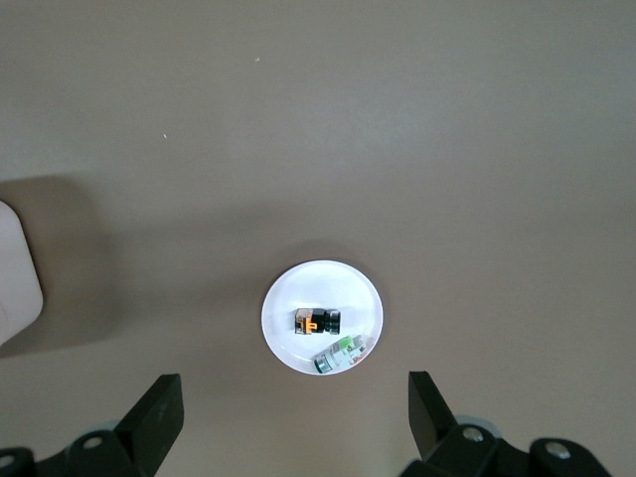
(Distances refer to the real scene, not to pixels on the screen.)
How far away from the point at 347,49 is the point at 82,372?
2.058 ft

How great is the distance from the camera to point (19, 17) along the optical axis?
19.71 inches

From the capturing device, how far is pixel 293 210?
566mm

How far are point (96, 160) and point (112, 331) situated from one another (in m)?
0.258

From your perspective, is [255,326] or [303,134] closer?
[303,134]

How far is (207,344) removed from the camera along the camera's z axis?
0.599 metres

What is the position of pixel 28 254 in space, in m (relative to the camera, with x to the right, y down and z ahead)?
(-0.417, 0.021, 0.544)

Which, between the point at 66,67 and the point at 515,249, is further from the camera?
the point at 515,249

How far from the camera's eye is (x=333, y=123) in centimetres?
54.5

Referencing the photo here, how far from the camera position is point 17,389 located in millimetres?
598

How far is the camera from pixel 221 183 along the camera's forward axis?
553 mm

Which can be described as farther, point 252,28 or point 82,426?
point 82,426

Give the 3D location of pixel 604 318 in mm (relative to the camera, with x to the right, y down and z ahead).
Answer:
(463, 128, 620)

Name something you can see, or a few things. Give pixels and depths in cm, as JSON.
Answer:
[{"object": "plate", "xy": [288, 343], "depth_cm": 59.6}]

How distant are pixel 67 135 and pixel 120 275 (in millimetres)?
210

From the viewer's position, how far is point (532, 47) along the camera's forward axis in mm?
536

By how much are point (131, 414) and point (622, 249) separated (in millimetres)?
720

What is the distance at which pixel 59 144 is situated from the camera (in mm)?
532
